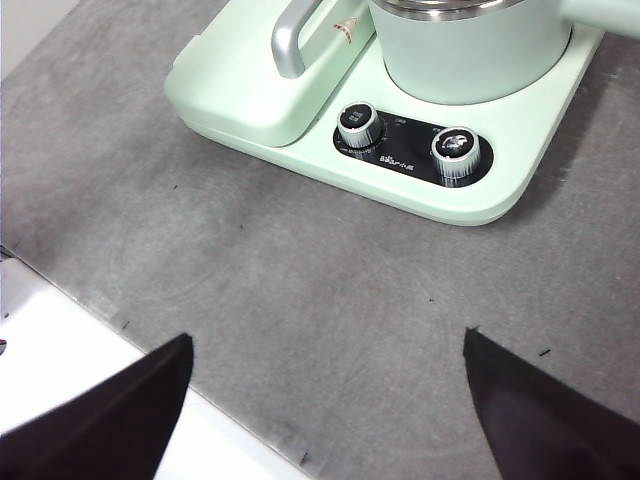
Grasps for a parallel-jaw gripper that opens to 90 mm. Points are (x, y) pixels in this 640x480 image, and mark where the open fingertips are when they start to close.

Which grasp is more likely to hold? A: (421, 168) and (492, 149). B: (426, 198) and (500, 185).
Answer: A

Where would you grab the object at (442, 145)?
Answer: [[419, 161], [494, 151]]

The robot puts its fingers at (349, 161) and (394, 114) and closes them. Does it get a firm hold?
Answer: No

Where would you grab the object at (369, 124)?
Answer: [[332, 144], [385, 112]]

